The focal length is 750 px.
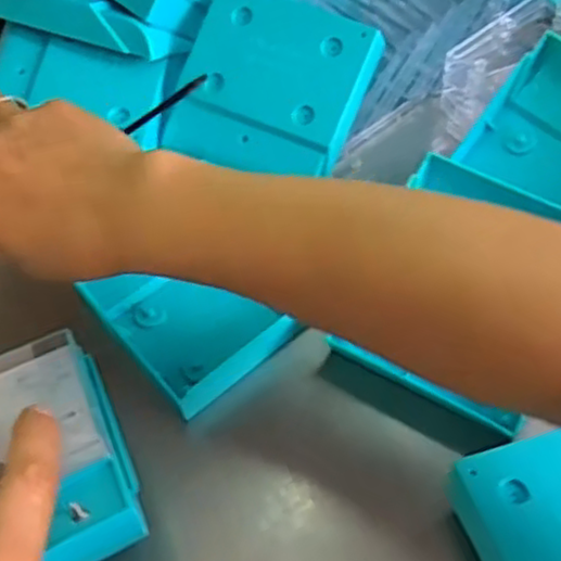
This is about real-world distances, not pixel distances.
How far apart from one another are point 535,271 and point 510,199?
15.3 centimetres

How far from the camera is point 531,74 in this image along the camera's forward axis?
39.4 cm

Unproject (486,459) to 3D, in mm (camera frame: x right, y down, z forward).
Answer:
(89, 77, 322)

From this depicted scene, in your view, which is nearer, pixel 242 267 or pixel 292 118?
pixel 242 267

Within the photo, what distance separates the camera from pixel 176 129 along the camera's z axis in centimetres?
44.0

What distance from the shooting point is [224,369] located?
1.248ft

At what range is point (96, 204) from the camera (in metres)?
0.316

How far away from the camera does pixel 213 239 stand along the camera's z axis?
0.293 metres

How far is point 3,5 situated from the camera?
46.1 centimetres

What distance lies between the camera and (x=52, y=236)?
0.323 m

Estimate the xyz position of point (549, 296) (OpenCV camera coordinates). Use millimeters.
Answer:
(84, 5, 230)

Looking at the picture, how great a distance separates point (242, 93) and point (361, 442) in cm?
20.6

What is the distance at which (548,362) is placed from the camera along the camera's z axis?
0.757ft

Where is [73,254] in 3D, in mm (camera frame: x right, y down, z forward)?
(-86, -11, 322)

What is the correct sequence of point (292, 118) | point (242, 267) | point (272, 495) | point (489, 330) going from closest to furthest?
point (489, 330)
point (242, 267)
point (272, 495)
point (292, 118)

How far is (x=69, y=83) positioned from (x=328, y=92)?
0.510 feet

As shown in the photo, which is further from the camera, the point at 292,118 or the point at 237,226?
the point at 292,118

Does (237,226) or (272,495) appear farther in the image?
(272,495)

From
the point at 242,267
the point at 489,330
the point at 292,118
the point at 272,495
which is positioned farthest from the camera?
the point at 292,118

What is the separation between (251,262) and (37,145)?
117 millimetres

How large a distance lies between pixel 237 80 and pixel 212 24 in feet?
0.126

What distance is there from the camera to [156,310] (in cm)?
40.8

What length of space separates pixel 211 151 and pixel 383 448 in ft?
0.640
